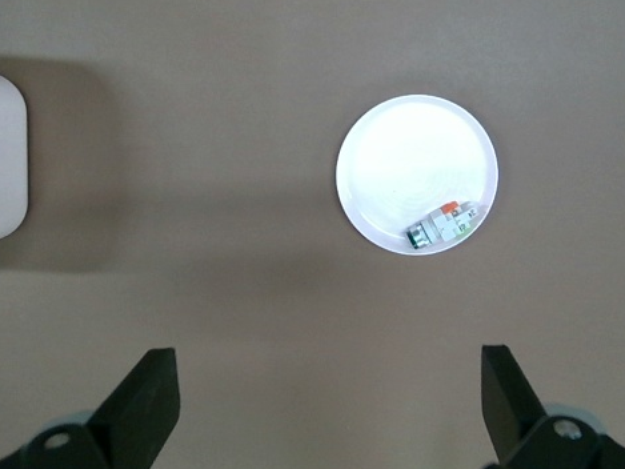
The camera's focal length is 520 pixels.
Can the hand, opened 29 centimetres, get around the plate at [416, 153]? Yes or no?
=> Yes.
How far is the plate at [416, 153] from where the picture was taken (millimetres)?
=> 599 millimetres.
